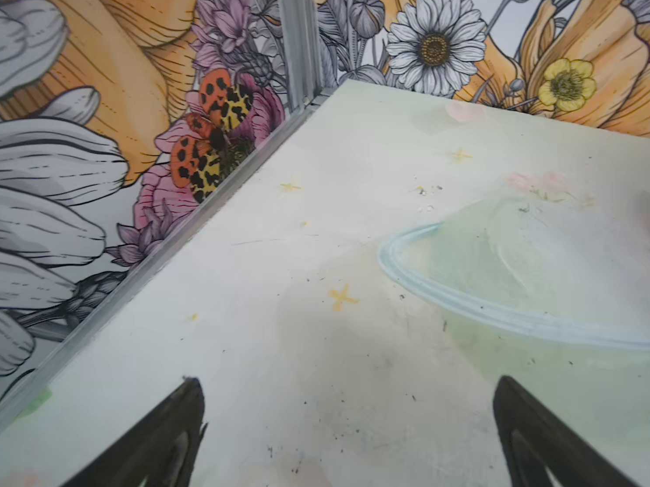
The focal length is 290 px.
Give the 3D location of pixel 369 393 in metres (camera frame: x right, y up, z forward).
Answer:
(0.029, -0.089, 0.192)

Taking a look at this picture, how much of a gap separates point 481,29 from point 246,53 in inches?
11.46

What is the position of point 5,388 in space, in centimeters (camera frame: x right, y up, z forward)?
(-24.8, -10.5, 26.0)

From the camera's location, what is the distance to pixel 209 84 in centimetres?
33.5

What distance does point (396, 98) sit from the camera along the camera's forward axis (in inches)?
16.24

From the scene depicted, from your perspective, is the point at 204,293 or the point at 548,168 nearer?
the point at 204,293

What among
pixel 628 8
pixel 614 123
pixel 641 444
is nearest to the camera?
pixel 641 444

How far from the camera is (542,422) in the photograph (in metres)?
0.068

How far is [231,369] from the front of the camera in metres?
0.211

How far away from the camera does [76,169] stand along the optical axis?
250 millimetres

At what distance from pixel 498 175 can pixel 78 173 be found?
38.8cm

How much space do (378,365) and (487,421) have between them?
0.071 m

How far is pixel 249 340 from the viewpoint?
22.1cm

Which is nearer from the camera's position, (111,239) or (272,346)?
(272,346)

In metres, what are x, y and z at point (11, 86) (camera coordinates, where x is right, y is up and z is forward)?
(-0.200, 0.095, 0.203)

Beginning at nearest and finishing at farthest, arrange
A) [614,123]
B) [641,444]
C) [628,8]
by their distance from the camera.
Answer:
[641,444] < [628,8] < [614,123]

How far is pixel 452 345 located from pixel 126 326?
0.238 metres

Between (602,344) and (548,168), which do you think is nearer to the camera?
(602,344)

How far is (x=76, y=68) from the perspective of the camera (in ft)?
0.752

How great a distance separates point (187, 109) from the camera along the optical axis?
1.049 ft

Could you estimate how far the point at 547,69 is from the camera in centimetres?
32.7

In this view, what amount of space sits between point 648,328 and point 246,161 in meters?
0.446

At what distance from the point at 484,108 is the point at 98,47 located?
0.421 m
